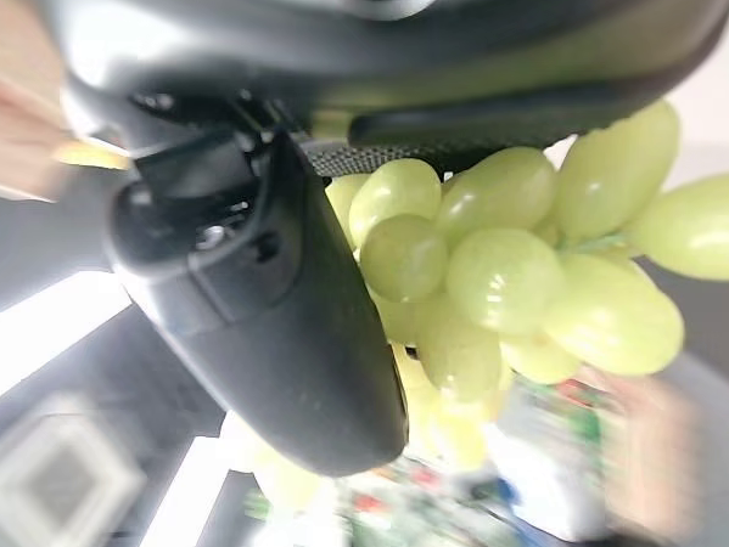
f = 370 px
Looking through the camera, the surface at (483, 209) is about 4 inches away.
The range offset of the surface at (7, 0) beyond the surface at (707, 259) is 5 inches.
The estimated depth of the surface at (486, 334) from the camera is 4 inches.
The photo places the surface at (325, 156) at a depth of 4 inches.
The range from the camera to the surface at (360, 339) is 3 inches.
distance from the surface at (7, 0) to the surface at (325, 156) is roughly 10 inches
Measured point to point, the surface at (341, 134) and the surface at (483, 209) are 2 inches apart.
